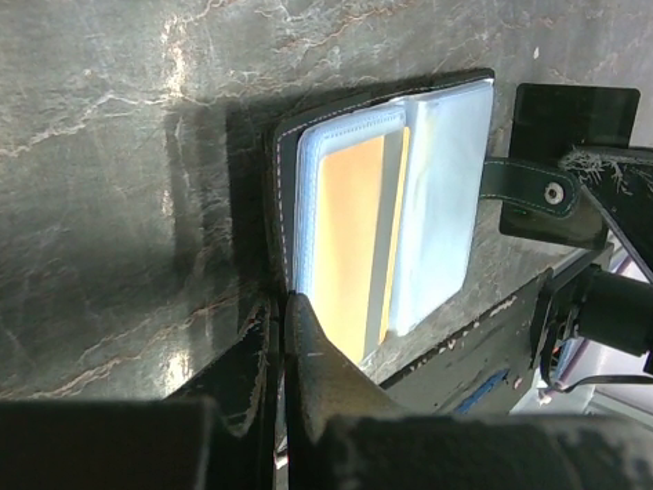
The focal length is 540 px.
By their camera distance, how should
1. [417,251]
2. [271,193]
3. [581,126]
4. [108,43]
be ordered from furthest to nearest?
1. [581,126]
2. [417,251]
3. [271,193]
4. [108,43]

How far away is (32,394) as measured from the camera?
11.4 cm

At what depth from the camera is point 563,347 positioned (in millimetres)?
479

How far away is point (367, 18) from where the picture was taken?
16.8 cm

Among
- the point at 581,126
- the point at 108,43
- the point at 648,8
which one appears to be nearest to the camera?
the point at 108,43

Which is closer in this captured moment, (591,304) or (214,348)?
(214,348)

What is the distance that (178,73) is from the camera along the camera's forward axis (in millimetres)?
121

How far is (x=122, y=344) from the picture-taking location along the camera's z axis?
130 millimetres

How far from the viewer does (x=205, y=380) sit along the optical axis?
87mm

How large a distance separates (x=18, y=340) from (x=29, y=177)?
1.36 inches

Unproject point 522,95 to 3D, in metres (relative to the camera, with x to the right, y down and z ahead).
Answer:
(0.098, -0.075, 0.278)

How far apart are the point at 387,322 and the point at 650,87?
47.8 cm

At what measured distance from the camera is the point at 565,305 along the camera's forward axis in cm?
45.8

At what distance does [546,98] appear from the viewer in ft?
0.896

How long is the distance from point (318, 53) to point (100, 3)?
0.068m

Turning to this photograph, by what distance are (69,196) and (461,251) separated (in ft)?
0.564

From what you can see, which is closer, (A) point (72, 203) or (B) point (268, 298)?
(A) point (72, 203)

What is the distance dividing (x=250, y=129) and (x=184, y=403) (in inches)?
4.60

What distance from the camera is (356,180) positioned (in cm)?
15.8

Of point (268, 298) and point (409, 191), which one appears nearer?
point (268, 298)

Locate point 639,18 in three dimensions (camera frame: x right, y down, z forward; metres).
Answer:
(0.244, -0.177, 0.434)

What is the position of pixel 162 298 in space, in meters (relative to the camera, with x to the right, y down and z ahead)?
(-0.042, 0.014, 0.135)

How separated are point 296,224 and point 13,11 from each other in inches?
3.07
